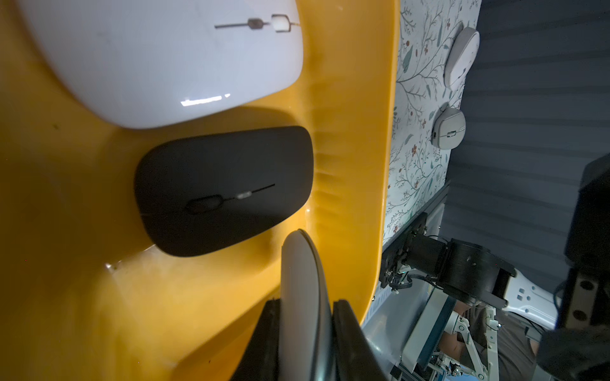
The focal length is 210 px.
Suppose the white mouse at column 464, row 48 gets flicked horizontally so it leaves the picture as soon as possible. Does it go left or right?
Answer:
Right
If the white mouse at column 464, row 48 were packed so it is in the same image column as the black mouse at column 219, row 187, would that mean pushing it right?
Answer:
No
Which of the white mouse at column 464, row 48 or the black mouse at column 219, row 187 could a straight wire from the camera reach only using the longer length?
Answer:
The white mouse
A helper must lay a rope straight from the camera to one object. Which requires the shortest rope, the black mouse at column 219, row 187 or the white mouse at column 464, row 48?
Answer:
The black mouse
